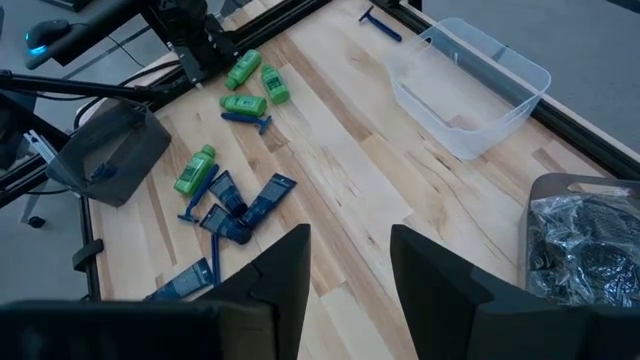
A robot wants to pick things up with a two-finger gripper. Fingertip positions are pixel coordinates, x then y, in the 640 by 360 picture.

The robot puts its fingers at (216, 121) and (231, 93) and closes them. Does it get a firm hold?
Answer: No

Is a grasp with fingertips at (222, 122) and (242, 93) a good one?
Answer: Yes

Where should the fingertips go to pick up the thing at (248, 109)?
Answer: [[240, 129], [257, 94]]

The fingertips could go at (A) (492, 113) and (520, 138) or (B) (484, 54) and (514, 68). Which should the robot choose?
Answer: A

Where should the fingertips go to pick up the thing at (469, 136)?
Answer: [[498, 115], [524, 130]]

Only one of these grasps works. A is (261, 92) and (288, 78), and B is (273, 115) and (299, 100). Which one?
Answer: A

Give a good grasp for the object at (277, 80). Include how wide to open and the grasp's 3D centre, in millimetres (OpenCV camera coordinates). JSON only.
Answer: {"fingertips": [[262, 92], [287, 79]], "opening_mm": 56, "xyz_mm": [-91, -192, 656]}

